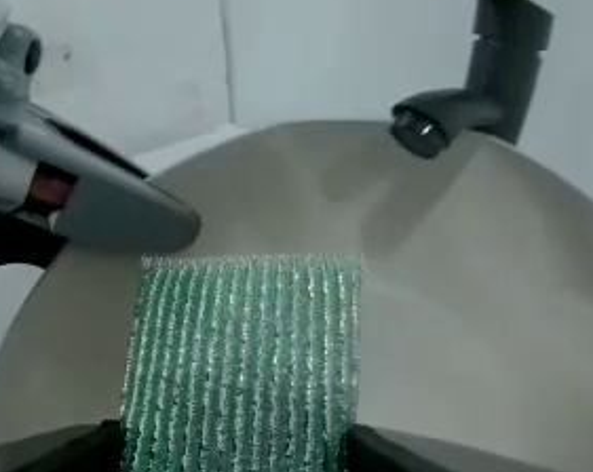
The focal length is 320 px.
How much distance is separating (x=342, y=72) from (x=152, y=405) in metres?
0.372

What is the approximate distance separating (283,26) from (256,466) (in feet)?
1.461

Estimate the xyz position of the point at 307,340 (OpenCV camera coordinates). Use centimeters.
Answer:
(0.4, 3.1, 9.2)

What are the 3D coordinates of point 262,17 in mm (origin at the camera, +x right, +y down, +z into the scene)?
(-34, -291, 386)

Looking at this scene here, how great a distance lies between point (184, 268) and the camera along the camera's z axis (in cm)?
10.0

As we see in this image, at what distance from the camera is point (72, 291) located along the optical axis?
0.393 ft

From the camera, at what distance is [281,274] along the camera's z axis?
101 mm

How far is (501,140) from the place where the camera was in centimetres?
16.8

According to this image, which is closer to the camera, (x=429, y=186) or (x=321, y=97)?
(x=429, y=186)

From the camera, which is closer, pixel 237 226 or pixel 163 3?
pixel 237 226

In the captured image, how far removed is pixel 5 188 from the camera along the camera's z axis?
0.079 metres

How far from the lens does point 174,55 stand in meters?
0.400

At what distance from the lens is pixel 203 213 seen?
17.0cm

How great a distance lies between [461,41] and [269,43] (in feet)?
0.809

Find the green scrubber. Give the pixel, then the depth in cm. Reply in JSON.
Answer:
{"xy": [247, 384], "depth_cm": 8.4}

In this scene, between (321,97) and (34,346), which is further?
(321,97)

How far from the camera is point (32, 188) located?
87 mm
